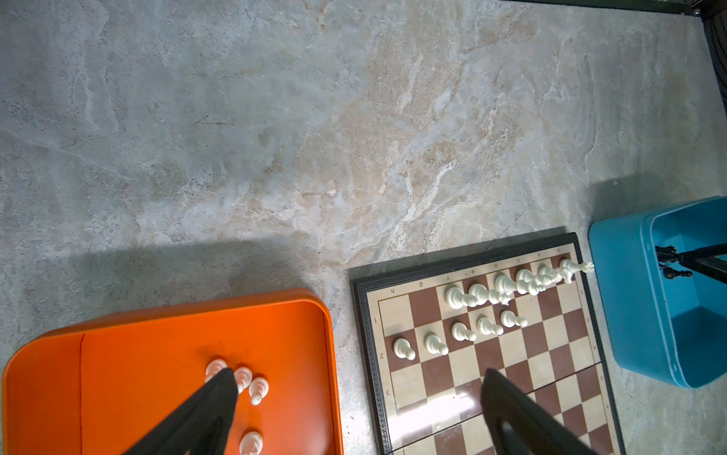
**If this image were rotated 180 degrees, which side of the pawn at (508, 318) would the gripper be on, right or left?**
right

**If an object at the centre and the orange tray at (94, 381) were listed from left to right, would the orange tray at (94, 381) be listed after or before the centre object?**
before

